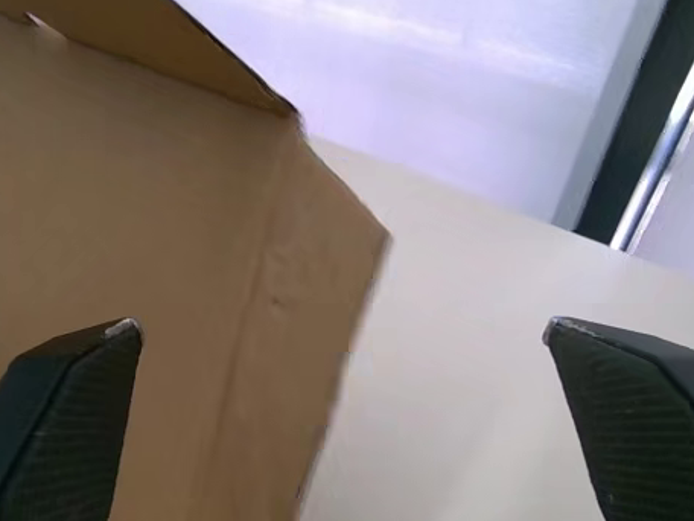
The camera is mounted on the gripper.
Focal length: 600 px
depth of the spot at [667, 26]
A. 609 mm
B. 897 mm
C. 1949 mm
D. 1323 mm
A. 609 mm
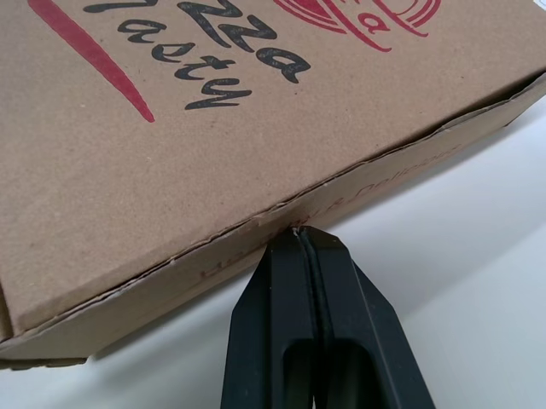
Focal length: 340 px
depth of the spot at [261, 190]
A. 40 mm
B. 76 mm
B. 76 mm
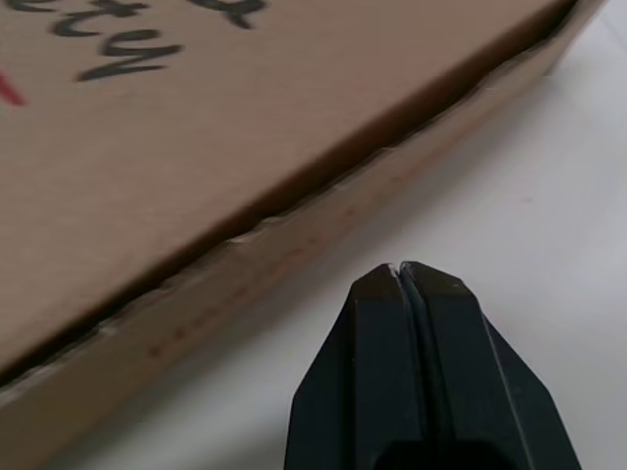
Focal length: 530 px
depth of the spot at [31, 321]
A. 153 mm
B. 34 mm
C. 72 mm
C. 72 mm
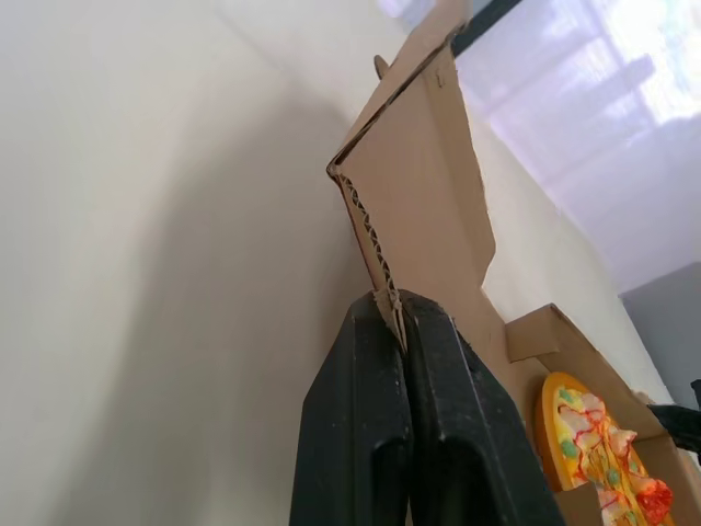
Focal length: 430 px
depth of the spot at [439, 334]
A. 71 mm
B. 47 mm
A. 71 mm
